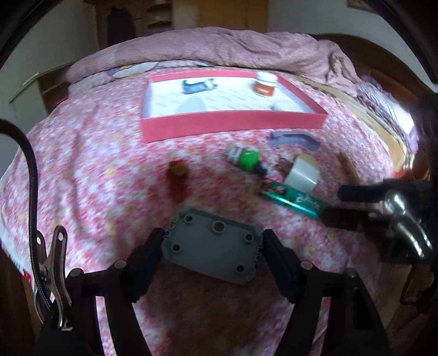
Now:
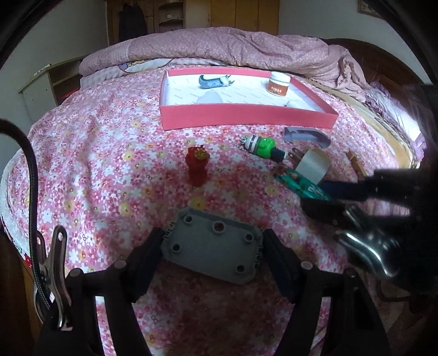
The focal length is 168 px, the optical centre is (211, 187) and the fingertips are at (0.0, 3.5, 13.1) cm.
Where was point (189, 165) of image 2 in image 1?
[169, 181]
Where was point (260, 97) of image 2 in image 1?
[245, 99]
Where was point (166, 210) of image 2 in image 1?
[148, 227]
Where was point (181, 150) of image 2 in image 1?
[162, 164]
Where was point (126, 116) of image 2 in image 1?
[109, 128]
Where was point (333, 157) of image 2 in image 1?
[323, 160]
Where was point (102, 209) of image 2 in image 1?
[89, 228]
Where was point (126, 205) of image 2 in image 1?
[111, 224]
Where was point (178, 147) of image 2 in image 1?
[159, 160]
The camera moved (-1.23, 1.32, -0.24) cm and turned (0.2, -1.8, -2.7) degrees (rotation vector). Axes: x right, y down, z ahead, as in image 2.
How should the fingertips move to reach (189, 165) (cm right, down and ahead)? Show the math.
Match in image 1: (169, 181)
Lens distortion: small
Corrected for the turn = (169, 181) rotated by (-0.2, 1.8, 2.7) degrees = (175, 180)
Parallax in y = 180 − 165 = 15 px
Pixels from centre = 180 − 187 = -7 px
Depth = (focal length × move down − pixels from centre × move ahead) ÷ parallax = (168 × 1.32 − (-7) × (-0.24)) ÷ 15 = (221.76 − 1.68) ÷ 15 = 220.08 ÷ 15 = 14.7 cm
Right of the camera = (x − centre x) × depth ÷ focal length = (189 − 211) × 14.7 ÷ 168 = -1.9 cm
Down from the camera = (y − centre y) × depth ÷ focal length = (165 − 187) × 14.7 ÷ 168 = -1.9 cm
Offset = (right, down, depth) − fingertips = (-1.9, -1.9, 14.7) − (0.0, 3.5, 13.1) = (-1.9, -5.4, 1.6) cm
Between the fingers? no
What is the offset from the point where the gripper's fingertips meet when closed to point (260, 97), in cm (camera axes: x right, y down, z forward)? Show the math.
Match in image 1: (245, 99)
Lens distortion: too large to triangulate
Depth ≈ 26.1 cm
Right of the camera ≈ 8.7 cm
Down from the camera ≈ -16.1 cm
Offset = (right, down, depth) − fingertips = (8.7, -16.1, 26.1) − (0.0, 3.5, 13.1) = (8.7, -19.6, 13.0) cm
Between the fingers? no
